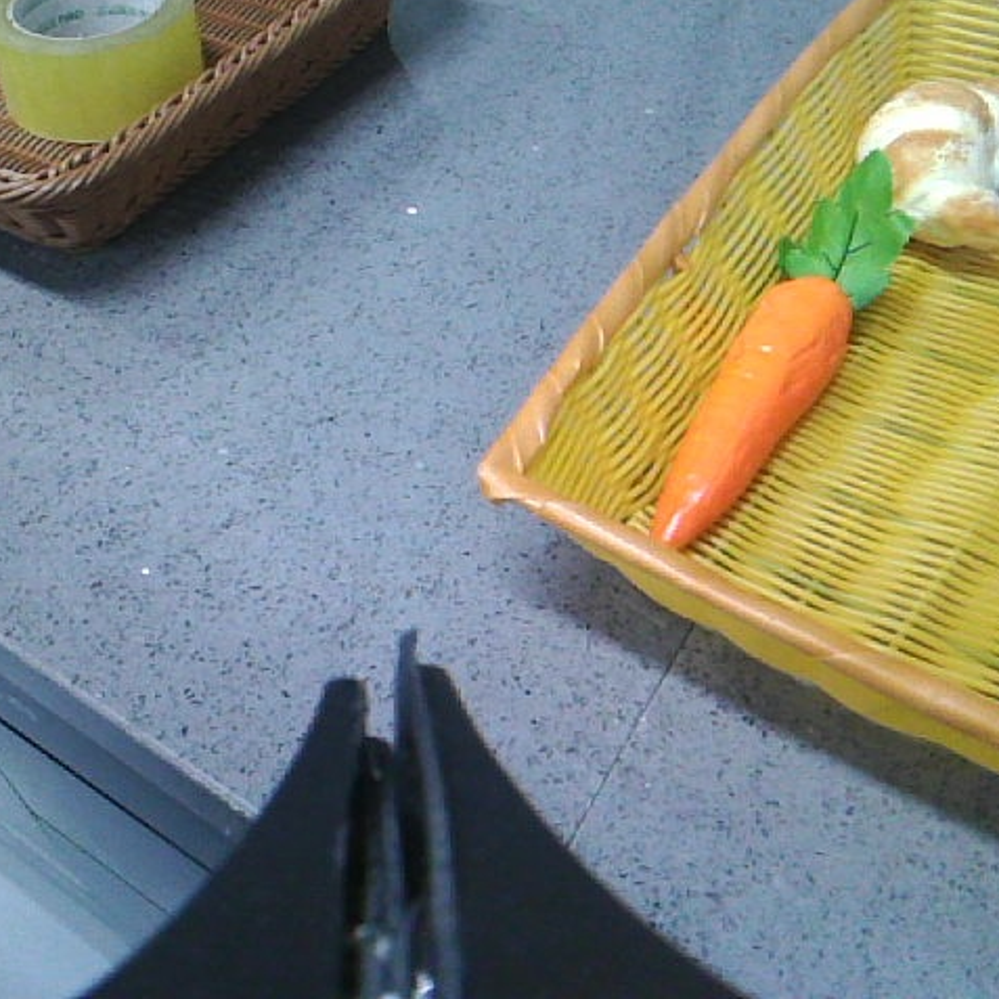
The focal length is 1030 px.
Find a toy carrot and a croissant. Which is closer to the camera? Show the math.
Toy carrot: pixel (784, 359), depth ≈ 38.0 cm
Croissant: pixel (956, 139), depth ≈ 43.2 cm
Compare the depths: 38.0 < 43.2
Closer to the camera: toy carrot
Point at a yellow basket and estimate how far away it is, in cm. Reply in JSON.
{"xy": [876, 568], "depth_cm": 35.9}
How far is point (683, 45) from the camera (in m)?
0.62
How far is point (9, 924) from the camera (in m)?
1.03
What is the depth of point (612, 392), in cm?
36.2
